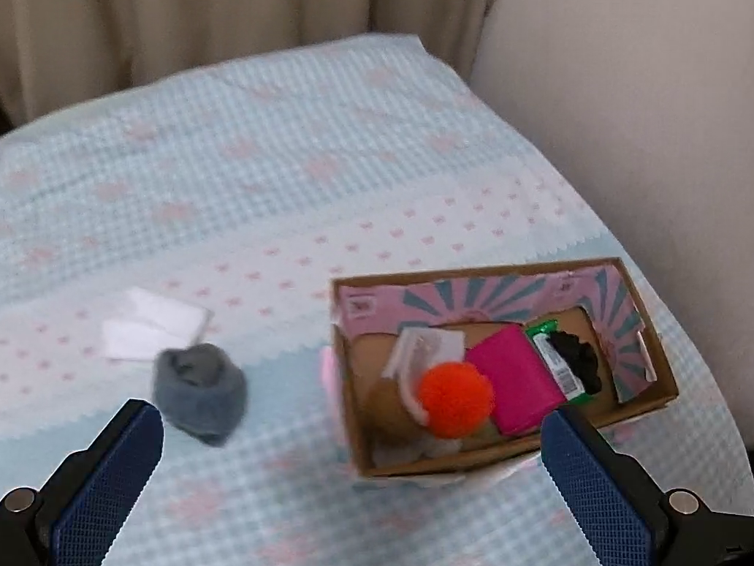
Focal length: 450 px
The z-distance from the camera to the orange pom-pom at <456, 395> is 15.5 in.
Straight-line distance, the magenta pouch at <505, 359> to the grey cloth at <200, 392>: 11.4 in.
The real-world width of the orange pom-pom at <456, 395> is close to 2.6 in.
